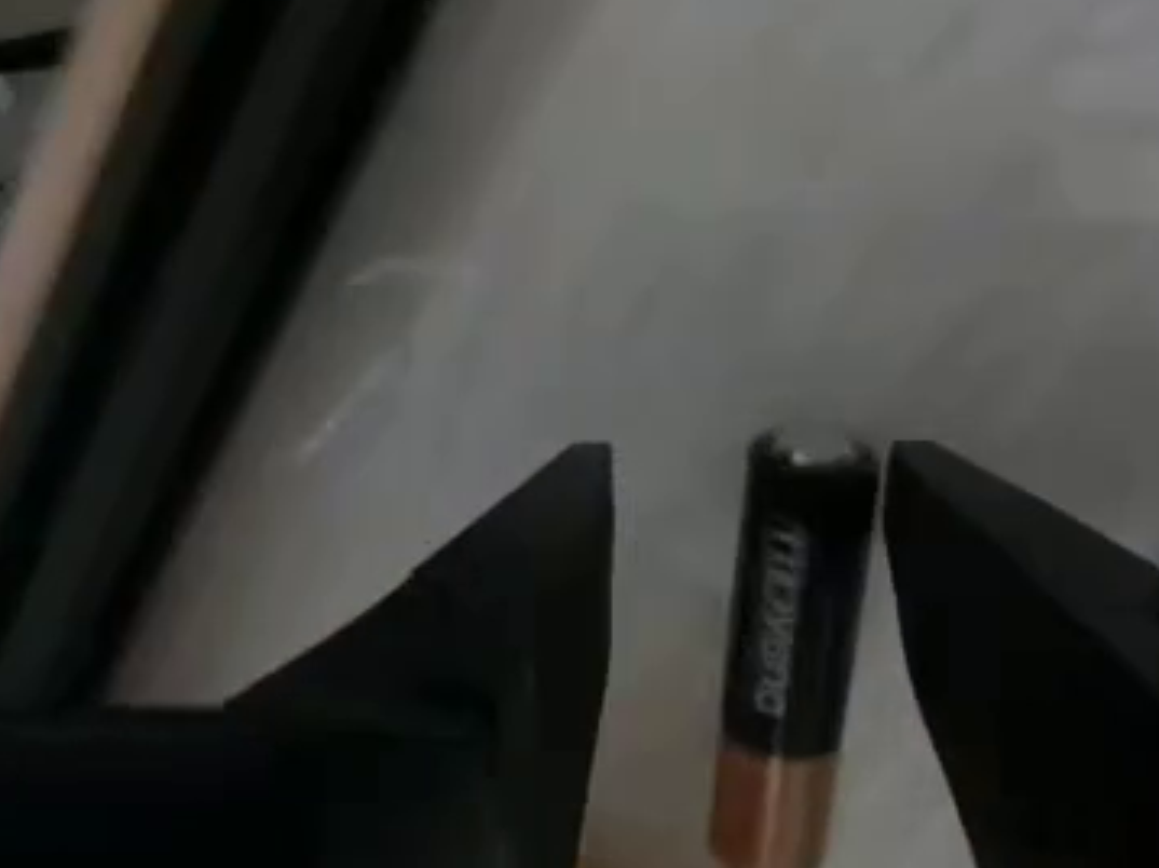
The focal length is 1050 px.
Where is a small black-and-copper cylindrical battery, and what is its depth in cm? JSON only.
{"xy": [807, 523], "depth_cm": 10.4}
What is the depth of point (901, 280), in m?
0.11
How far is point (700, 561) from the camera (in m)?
0.12
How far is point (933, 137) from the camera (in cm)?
10.6
